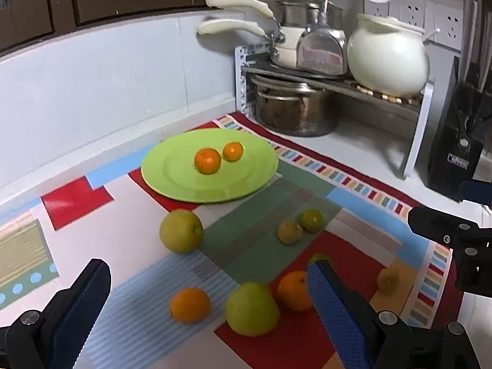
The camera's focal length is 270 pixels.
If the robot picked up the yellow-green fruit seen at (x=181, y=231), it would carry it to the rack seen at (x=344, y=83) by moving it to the right in the frame.
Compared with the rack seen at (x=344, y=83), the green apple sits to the left in the photo.
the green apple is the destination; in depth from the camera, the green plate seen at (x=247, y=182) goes closer
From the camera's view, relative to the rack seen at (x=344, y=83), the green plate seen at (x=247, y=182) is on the left.
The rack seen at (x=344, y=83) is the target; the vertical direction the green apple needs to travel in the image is up.
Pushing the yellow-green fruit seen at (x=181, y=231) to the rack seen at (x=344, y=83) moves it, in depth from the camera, farther
